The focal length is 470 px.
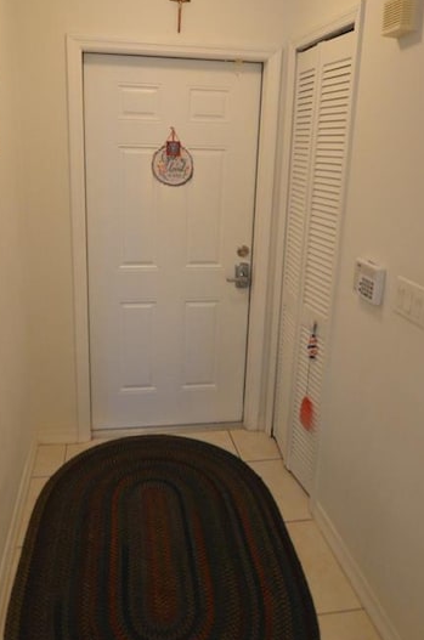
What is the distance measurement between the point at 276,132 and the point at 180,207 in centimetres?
59

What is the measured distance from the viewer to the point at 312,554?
6.52 feet

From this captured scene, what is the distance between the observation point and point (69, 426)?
2512 mm

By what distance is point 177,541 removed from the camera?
6.47 feet

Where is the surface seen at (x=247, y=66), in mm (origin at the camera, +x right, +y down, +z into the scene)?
(166, -1231, 2145)

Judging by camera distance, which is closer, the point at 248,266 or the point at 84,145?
the point at 84,145

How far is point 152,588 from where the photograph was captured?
1.77 meters

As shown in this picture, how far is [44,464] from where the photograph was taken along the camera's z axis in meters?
2.36

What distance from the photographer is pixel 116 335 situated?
2.46 meters

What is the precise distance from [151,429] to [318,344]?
113cm

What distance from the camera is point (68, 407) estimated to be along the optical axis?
2.48 m

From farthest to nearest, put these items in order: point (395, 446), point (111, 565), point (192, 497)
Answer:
point (192, 497), point (111, 565), point (395, 446)

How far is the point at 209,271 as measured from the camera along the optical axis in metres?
2.44

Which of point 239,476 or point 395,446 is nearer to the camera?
point 395,446

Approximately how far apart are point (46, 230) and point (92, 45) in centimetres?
85

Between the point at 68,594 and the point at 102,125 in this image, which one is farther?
the point at 102,125

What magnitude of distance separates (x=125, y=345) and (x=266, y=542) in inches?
44.3

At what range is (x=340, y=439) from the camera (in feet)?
6.26

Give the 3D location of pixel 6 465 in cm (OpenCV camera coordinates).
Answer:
(-79, 55, 182)

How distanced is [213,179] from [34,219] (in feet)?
2.91

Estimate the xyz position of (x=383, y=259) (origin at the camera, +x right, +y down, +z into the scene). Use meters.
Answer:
(0.55, -0.21, 1.54)

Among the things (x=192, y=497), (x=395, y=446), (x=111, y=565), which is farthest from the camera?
(x=192, y=497)

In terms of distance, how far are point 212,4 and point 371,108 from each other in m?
0.99
